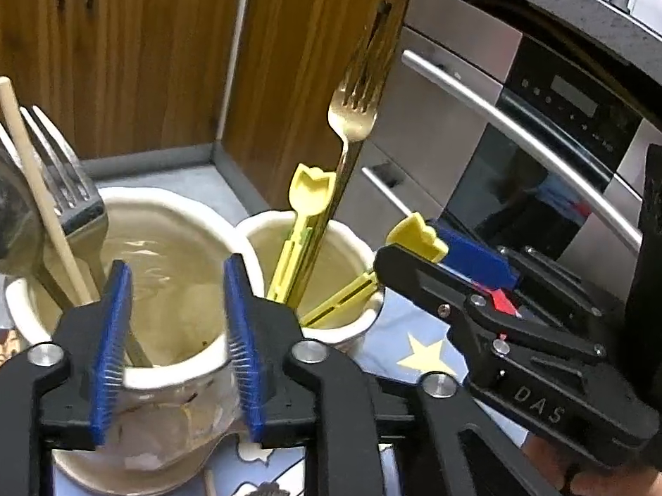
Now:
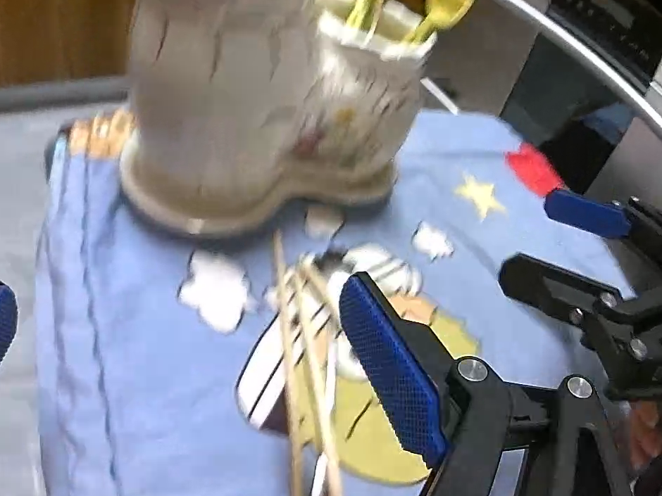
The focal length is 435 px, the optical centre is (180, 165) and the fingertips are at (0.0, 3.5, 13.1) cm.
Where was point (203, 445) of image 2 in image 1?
out of view
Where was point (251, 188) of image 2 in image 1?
[178, 458]
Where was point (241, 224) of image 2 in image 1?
[171, 485]
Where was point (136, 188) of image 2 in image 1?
[67, 468]
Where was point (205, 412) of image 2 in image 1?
out of view
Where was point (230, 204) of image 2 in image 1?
[157, 470]
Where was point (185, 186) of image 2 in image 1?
[108, 466]
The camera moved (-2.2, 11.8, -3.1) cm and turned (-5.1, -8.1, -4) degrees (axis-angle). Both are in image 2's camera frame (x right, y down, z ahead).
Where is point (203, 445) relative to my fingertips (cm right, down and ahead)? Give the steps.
In image 1: out of view, so can't triangulate
Depth ≈ 15.6 cm
Right of the camera ≈ 1.0 cm
Down from the camera ≈ 11.9 cm
Offset = (right, down, depth) - fingertips = (1.0, 11.9, 15.6) - (0.0, 3.5, 13.1) = (1.0, 8.4, 2.5) cm
Between the fingers? no
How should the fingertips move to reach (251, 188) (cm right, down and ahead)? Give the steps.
In image 1: (178, 458)
Lens distortion: too large to triangulate
Depth ≈ 21.9 cm
Right of the camera = (x - centre x) × depth / focal length = (251 - 180) × 21.9 / 435 = 3.6 cm
Down from the camera = (y - centre y) × depth / focal length = (188 - 165) × 21.9 / 435 = 1.2 cm
Offset = (right, down, depth) - fingertips = (3.6, 1.2, 21.9) - (0.0, 3.5, 13.1) = (3.6, -2.3, 8.8) cm
Between the fingers? no
